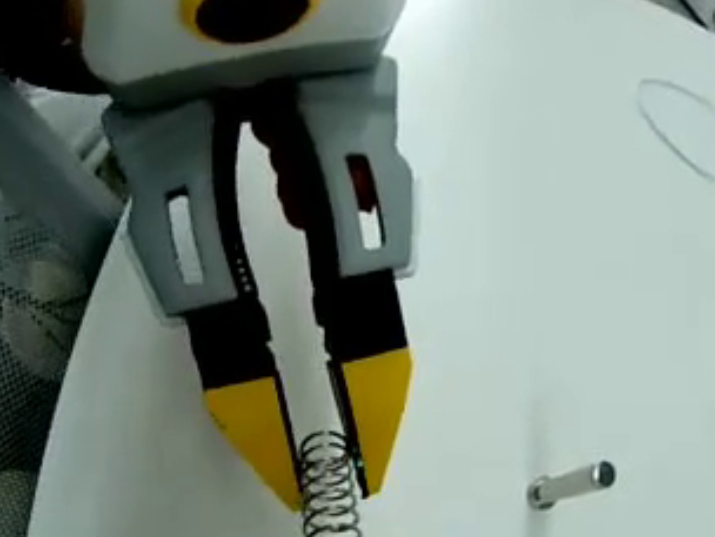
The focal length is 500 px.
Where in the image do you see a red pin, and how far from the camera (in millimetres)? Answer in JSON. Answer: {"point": null, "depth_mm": null}
Is the bare metal pin in excess of 100 mm from the lens? Answer in JSON. Answer: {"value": true}
Check whether the distance from the camera to the point at (151, 224) is below 230 mm. Answer in JSON. Answer: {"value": true}
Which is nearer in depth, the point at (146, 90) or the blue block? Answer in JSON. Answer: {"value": null}
